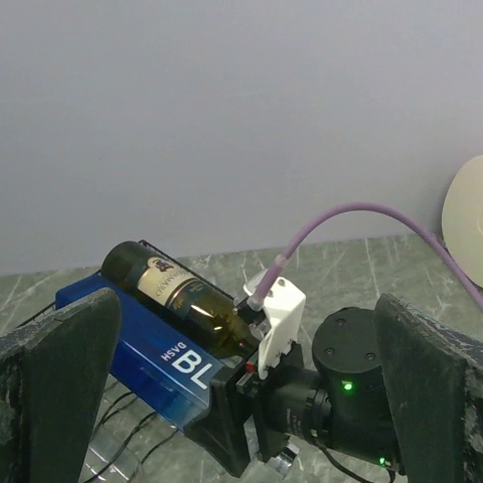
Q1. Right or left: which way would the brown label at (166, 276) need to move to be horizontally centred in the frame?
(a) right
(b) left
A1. (a) right

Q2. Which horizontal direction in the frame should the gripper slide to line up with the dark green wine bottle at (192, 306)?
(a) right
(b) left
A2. (b) left

